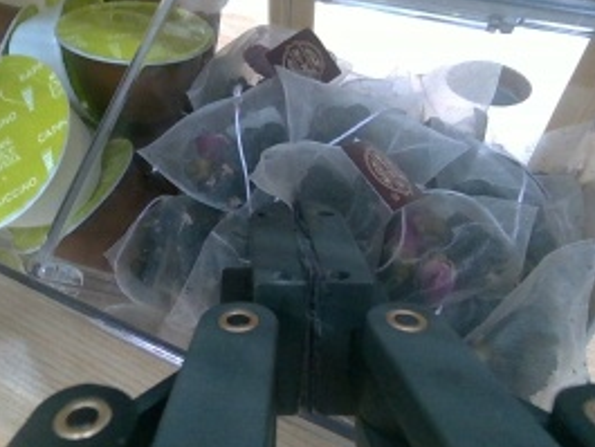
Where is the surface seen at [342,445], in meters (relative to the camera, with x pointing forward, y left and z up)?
(0.167, -0.015, -0.074)

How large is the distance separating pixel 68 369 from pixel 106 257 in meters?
0.063

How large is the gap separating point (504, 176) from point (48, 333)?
174 millimetres

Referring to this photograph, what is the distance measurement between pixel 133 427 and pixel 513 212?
0.110 metres

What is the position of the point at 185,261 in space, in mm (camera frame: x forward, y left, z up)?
(146, 34, -12)

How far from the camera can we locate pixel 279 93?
154 millimetres

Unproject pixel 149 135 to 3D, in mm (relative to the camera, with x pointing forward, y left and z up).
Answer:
(151, 47, 28)

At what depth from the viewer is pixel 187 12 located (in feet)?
0.528

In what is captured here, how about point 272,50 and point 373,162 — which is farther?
point 272,50

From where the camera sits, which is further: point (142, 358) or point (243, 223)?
point (142, 358)

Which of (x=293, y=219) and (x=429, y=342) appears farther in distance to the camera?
(x=293, y=219)

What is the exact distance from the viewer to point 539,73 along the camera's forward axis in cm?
32.0

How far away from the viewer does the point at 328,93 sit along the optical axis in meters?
0.149

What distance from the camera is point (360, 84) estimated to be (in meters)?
0.162

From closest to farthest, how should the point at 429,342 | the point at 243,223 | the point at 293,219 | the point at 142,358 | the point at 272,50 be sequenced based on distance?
the point at 429,342 → the point at 293,219 → the point at 243,223 → the point at 272,50 → the point at 142,358

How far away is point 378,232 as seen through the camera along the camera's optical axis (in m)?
0.120

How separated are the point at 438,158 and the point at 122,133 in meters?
0.094

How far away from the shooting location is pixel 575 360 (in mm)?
89

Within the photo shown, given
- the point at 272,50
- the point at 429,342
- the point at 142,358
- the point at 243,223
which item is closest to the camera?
the point at 429,342

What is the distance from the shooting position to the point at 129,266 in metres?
0.147

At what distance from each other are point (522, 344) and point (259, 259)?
5.7 centimetres

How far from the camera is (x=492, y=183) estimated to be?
0.460 feet

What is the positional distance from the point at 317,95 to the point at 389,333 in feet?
0.311
